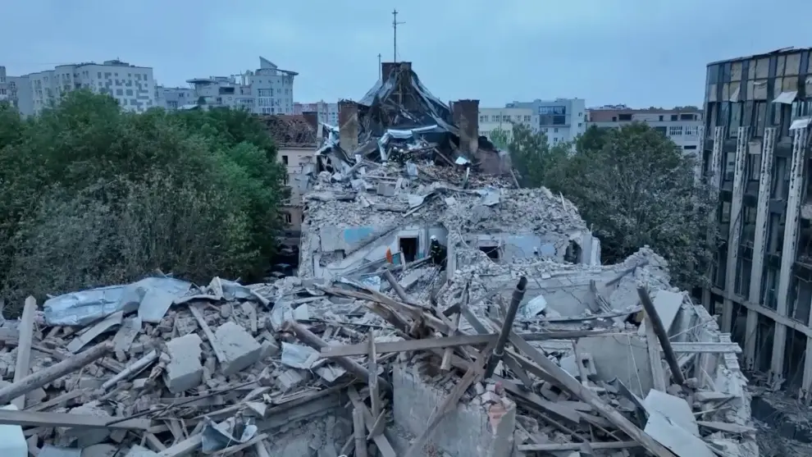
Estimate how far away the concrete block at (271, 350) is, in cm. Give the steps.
Edges: (260, 349), (280, 349)
Physical span: about 24.7 cm
Span in the image = 280 - 260 = 20 px
Focal length: about 580 px
Depth = focal length * physical span / span in the image = 580 * 24.7 / 20 = 716.3 cm
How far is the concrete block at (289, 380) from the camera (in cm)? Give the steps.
Edges: (279, 389), (301, 373)
Physical span: about 31.2 cm
Span in the image = sqrt((301 - 279)^2 + (389 - 373)^2) = 27 px
Depth = focal length * physical span / span in the image = 580 * 31.2 / 27 = 670.2 cm
